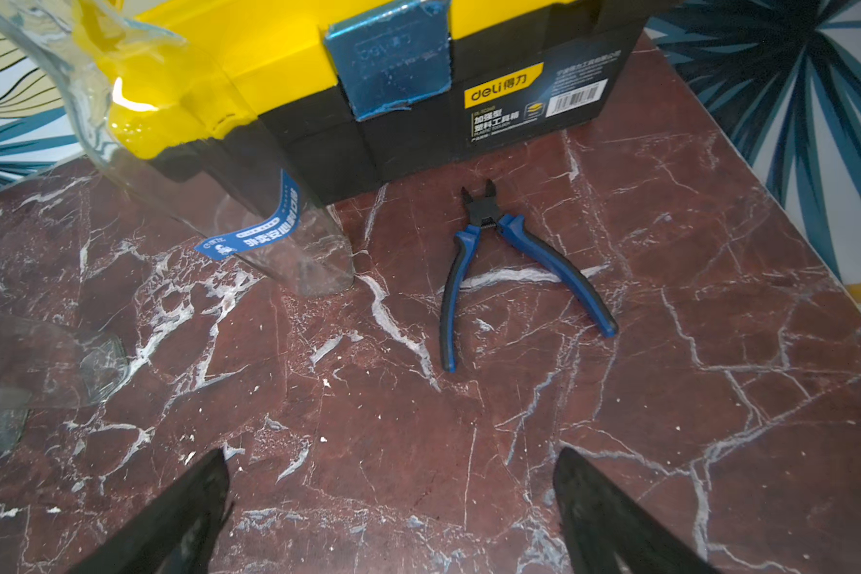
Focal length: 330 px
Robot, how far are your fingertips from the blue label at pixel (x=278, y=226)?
13.6 cm.
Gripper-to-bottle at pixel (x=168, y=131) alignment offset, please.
Left by 8.6 cm, up by 7.9 cm.
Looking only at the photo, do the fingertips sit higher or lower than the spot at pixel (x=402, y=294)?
Lower.
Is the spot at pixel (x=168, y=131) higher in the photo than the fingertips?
Yes.
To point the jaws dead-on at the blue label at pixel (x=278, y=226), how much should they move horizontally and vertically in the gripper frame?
Left by 6.4 cm, up by 3.0 cm.
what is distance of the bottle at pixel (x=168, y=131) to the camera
12.6 cm.
